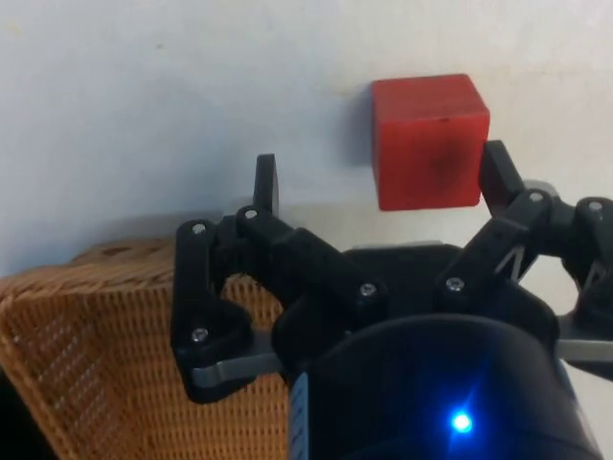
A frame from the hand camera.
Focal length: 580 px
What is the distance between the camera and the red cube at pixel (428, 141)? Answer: Maybe 26.0 cm.
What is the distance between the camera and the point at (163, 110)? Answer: Maybe 30.8 cm.
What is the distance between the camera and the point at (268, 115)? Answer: Maybe 31.0 cm.
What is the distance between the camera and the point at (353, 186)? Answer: Maybe 33.7 cm.
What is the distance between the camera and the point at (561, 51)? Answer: Maybe 29.1 cm.
